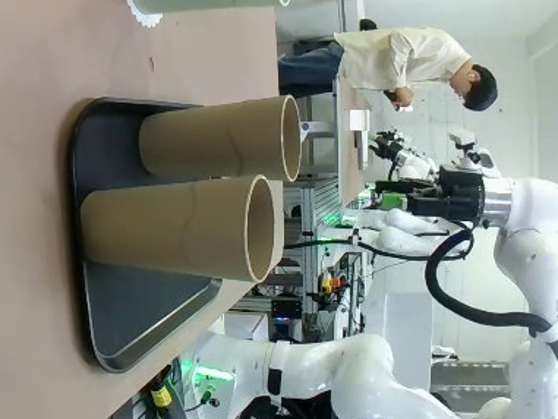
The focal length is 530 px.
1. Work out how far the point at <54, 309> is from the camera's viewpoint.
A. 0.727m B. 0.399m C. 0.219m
B.
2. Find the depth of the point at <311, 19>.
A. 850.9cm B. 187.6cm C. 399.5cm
C.
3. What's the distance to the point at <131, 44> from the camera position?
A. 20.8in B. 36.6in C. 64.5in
A.
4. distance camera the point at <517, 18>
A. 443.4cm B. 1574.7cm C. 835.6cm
A.
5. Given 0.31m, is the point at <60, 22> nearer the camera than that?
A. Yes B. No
B.
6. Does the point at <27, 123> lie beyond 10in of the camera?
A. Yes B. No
A.
